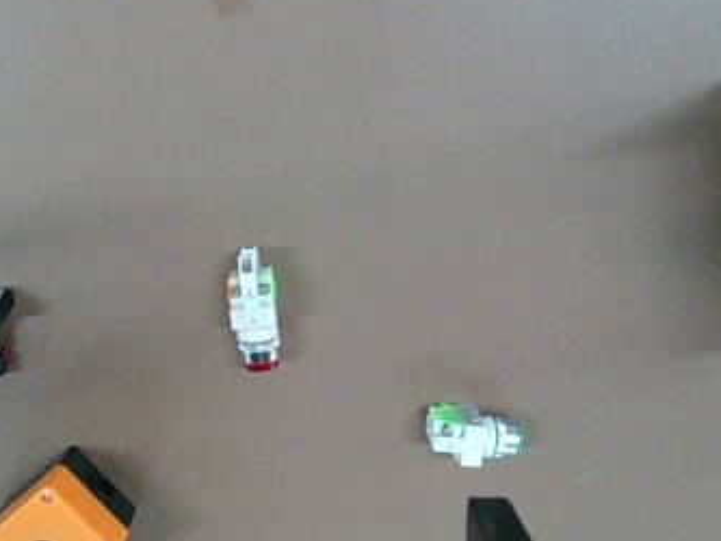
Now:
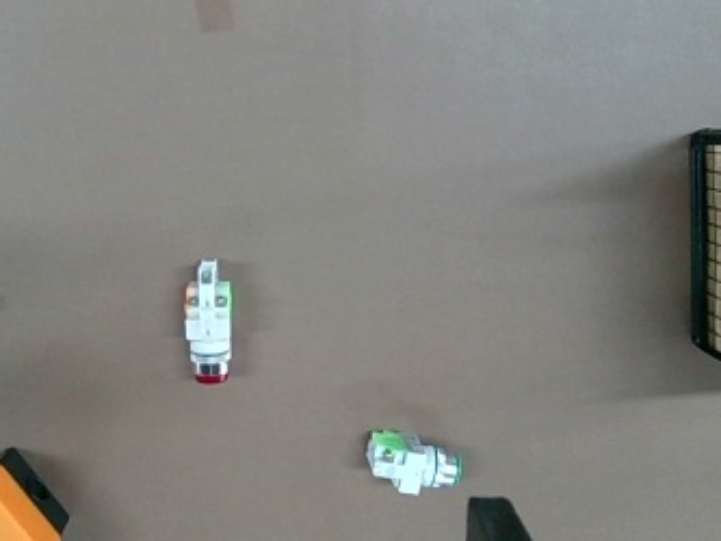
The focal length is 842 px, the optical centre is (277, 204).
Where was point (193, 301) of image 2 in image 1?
[236, 291]
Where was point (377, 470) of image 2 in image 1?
[437, 445]
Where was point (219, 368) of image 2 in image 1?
[269, 356]
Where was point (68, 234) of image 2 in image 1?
[106, 233]
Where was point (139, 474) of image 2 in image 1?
[200, 464]
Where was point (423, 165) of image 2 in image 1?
[460, 132]
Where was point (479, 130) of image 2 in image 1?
[516, 90]
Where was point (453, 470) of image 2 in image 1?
[515, 439]
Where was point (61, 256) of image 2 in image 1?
[101, 255]
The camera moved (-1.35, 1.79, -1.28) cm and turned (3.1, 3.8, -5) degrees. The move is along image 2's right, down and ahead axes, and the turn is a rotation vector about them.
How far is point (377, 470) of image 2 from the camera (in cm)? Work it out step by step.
Match in image 1: (437, 445)
Lens distortion: small
With the camera's turn undone = (437, 445) rotated by (-3.1, -3.8, 5) degrees = (358, 503)
Disparity in y = 503 - 470 = 33 px
Pixels from centre = 503 - 204 = 299 px
Depth = (focal length · move down - pixels from centre · move ahead) / disparity = (842 · 1.79 - 299 · (-1.28)) / 33 = (1507.18 - (-382.72)) / 33 = 1889.9 / 33 = 57.3 cm
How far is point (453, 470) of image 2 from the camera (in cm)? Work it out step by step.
Match in image 1: (515, 439)
Lens distortion: small
With the camera's turn undone = (515, 439) rotated by (-3.1, -3.8, 5) degrees = (436, 502)
Disparity in y = 502 - 470 = 32 px
Pixels from centre = 502 - 204 = 298 px
Depth = (focal length · move down - pixels from centre · move ahead) / disparity = (842 · 1.79 - 298 · (-1.28)) / 32 = (1507.18 - (-381.44)) / 32 = 1888.62 / 32 = 59.0 cm
